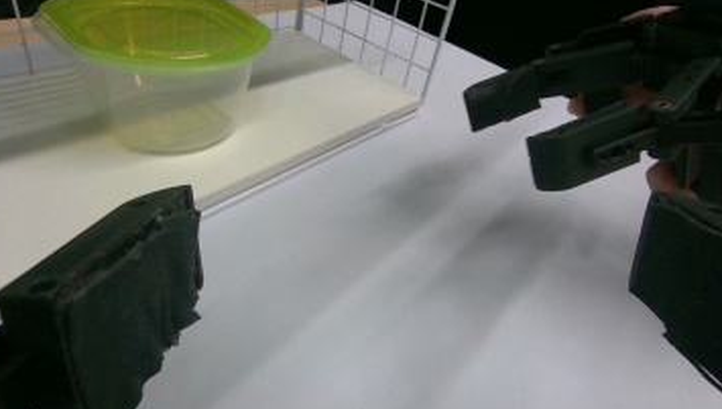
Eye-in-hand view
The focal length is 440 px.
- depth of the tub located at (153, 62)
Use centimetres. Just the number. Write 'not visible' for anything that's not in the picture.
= 20
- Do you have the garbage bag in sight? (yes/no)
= No.
